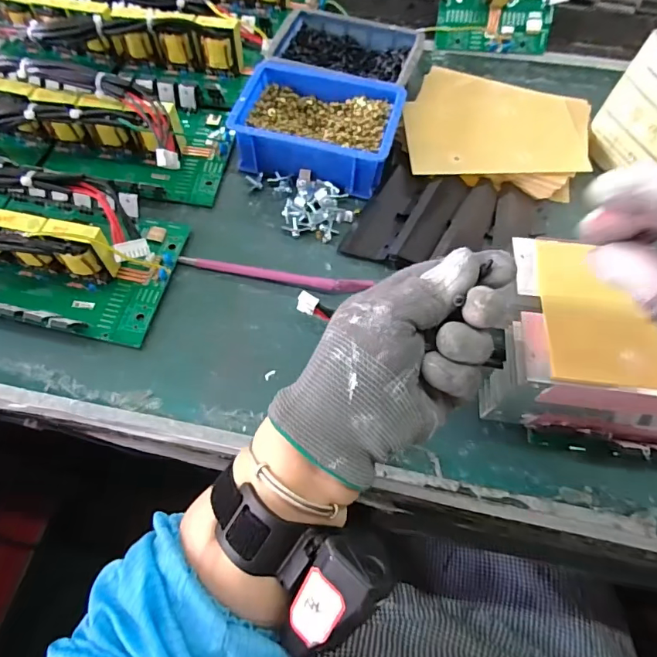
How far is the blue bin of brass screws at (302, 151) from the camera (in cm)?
43.7
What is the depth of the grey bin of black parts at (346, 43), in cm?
47.9
